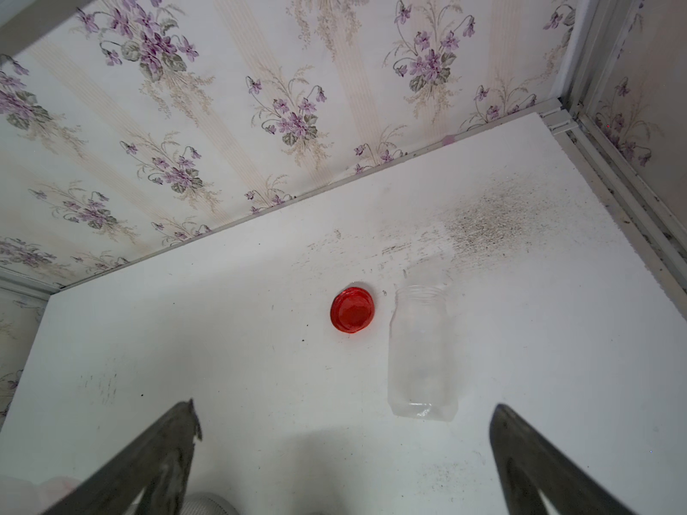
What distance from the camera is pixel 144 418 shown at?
0.469 meters

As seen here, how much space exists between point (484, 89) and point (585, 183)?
20.6 centimetres

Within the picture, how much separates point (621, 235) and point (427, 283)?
233 mm

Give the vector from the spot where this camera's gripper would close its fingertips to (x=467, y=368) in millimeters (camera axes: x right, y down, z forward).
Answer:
(150, 74, 253)

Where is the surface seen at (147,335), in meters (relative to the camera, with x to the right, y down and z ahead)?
(-0.371, 0.137, 0.542)

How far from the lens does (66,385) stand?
559mm

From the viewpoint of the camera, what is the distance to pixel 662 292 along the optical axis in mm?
319

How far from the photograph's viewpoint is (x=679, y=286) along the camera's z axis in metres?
0.332

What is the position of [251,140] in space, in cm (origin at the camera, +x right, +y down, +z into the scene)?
(-15.8, -18.8, 49.5)

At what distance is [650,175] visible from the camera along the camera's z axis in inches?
16.12

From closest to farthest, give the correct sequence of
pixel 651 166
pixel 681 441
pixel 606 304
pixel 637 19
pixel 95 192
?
1. pixel 681 441
2. pixel 606 304
3. pixel 637 19
4. pixel 651 166
5. pixel 95 192

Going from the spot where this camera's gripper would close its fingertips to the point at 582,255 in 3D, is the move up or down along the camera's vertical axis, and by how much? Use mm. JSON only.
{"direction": "up", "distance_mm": 52}

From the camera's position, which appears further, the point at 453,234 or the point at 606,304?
the point at 453,234

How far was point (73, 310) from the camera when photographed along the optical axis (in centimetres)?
64.9

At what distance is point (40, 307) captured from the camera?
0.709 m

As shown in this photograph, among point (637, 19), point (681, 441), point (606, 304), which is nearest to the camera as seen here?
point (681, 441)

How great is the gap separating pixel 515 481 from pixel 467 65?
1.675ft

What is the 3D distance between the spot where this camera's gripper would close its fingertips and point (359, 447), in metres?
0.305

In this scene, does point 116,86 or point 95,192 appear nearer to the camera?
point 116,86

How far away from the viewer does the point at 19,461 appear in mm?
519

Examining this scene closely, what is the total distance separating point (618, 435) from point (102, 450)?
700 millimetres

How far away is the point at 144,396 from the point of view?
0.487m

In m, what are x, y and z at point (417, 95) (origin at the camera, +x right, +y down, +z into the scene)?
(0.121, -0.245, 0.470)

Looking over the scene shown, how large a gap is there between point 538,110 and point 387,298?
0.400 meters

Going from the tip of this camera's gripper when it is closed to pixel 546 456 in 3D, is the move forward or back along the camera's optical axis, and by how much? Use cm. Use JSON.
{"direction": "back", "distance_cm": 2.5}

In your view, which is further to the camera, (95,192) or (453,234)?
(95,192)

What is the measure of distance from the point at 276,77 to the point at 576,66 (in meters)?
0.461
